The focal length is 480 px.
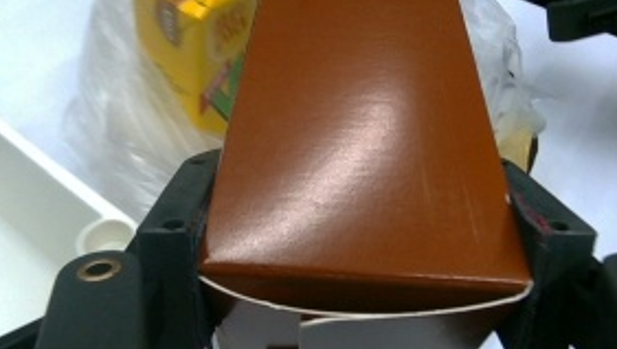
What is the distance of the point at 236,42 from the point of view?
0.223 m

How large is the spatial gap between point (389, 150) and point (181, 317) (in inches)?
1.85

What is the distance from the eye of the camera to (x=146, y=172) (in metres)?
0.203

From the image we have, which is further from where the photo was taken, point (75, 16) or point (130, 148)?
point (75, 16)

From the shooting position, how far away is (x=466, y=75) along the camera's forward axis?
0.108 m

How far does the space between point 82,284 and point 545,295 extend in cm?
6.9

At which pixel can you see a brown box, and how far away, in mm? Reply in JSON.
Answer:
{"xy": [361, 102], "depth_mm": 98}

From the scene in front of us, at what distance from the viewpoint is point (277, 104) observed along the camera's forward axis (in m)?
0.097

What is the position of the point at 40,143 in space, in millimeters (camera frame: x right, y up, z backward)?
(-155, 18, -271)

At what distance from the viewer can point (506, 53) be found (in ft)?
1.074

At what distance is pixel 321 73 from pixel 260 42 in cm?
2.0

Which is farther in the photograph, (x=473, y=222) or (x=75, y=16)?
(x=75, y=16)

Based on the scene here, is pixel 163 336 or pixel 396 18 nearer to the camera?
pixel 163 336

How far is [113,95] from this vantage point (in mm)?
224

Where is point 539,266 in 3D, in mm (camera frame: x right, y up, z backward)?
(35, -14, -74)

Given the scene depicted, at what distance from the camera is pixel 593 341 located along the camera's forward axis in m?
0.070

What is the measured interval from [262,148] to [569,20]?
9.79 inches

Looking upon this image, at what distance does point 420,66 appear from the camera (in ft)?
0.361
